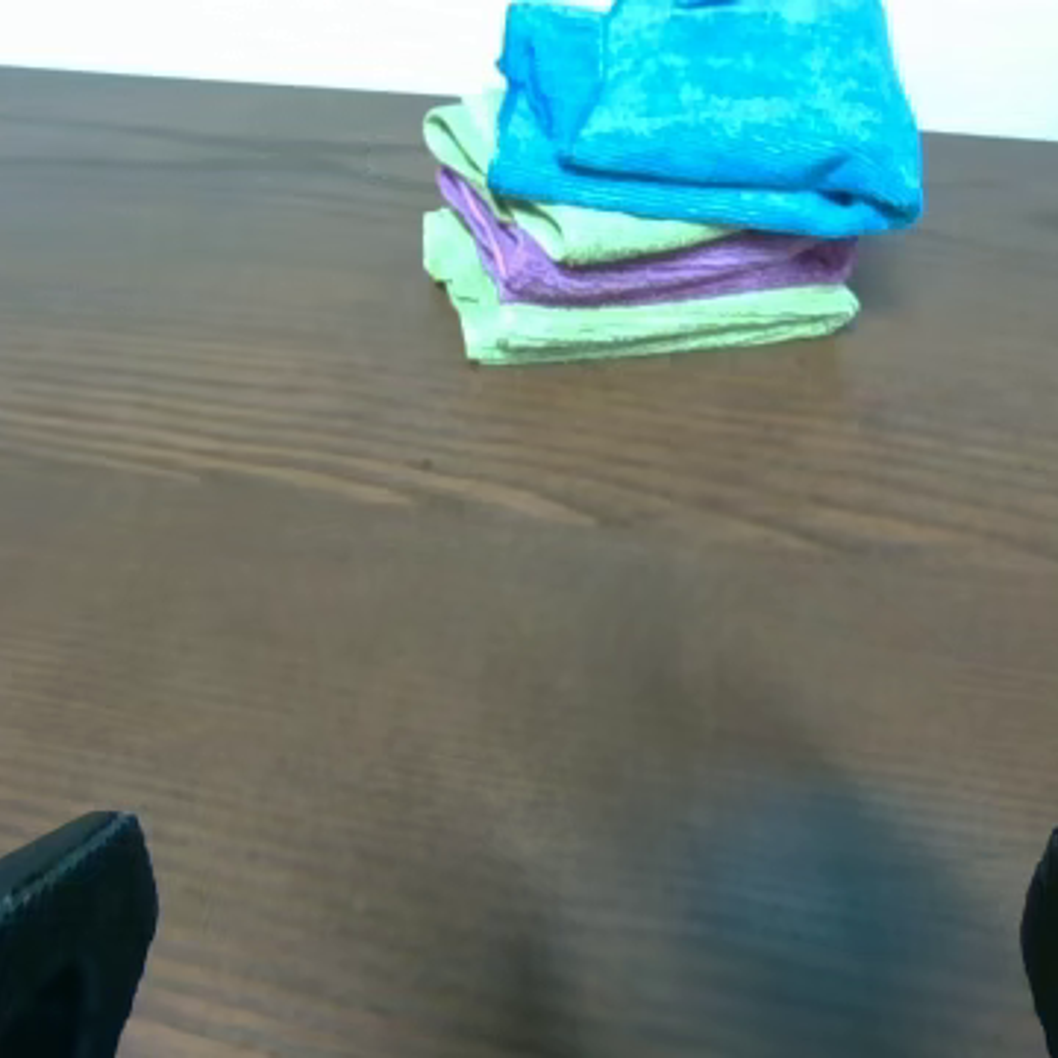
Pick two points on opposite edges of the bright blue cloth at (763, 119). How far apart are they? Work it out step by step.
Real size ≈ 14.5 cm
Endpoints: (501, 119), (912, 119)
Apparent size = 912 - 501 = 411 px
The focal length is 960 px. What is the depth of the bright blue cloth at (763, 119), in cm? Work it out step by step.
Depth = focal length × real size / apparent size = 960 × 14.5 / 411 = 33.9 cm
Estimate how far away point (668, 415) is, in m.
0.357
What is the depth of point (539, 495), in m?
0.326
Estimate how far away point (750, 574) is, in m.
0.302
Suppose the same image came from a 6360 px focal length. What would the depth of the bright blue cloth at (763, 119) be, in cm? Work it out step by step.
Depth = focal length × real size / apparent size = 6360 × 14.5 / 411 = 224.4 cm
